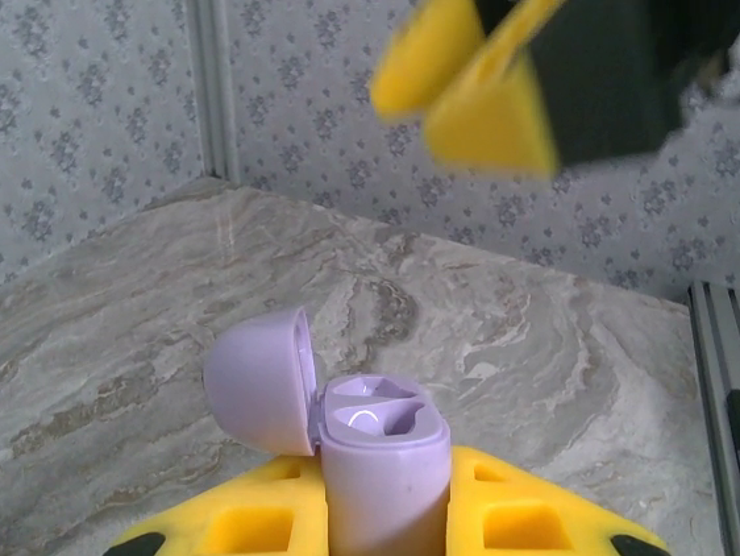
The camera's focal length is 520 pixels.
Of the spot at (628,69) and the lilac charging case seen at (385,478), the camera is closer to the lilac charging case seen at (385,478).
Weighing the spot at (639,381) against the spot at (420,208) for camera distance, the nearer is the spot at (639,381).
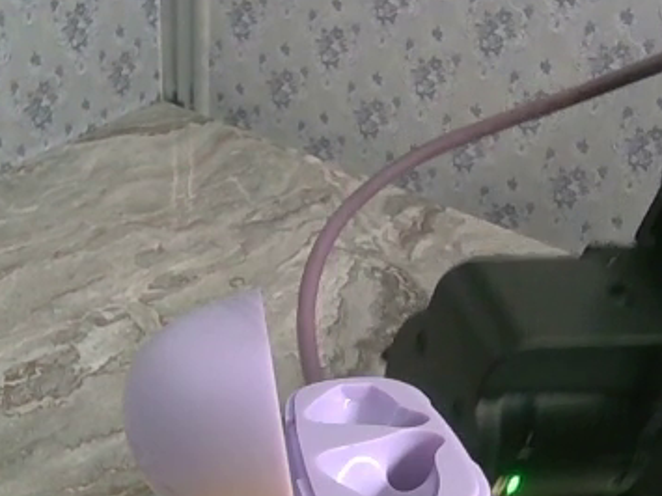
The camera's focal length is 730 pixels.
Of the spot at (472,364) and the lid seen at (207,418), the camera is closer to the lid seen at (207,418).
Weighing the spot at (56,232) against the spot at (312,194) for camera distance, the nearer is the spot at (56,232).
